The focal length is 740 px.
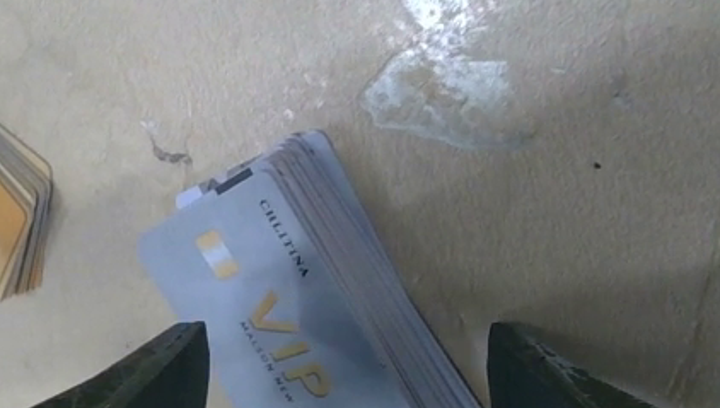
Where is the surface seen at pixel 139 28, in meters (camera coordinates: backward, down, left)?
(-0.171, -0.041, 0.051)

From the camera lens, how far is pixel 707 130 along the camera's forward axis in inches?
4.53

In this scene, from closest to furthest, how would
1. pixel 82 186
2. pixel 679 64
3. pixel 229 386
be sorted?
1. pixel 679 64
2. pixel 229 386
3. pixel 82 186

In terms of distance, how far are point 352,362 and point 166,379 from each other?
54 millimetres

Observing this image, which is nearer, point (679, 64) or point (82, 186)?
point (679, 64)

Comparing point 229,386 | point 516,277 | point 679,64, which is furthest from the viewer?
point 229,386

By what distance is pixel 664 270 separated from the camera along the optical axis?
0.127 meters

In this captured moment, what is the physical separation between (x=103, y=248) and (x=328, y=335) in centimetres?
9.0

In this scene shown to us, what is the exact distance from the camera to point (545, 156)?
0.429ft

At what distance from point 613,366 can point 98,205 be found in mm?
142

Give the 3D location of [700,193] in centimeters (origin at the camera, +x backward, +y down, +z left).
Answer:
(-11.9, -0.2, -5.5)

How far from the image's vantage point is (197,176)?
0.182 metres

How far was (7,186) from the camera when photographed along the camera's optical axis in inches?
8.38

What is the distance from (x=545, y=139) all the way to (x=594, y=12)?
23 millimetres

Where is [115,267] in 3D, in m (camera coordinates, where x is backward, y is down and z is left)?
(-0.215, 0.019, 0.072)

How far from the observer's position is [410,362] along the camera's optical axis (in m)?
0.156

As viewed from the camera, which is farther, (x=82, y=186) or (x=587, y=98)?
(x=82, y=186)

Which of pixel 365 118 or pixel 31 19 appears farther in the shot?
pixel 31 19

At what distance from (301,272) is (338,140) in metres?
0.028

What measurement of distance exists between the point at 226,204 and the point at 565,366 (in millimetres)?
78

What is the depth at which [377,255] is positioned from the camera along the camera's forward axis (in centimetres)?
15.7

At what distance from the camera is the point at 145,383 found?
103mm

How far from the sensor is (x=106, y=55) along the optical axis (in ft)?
0.593
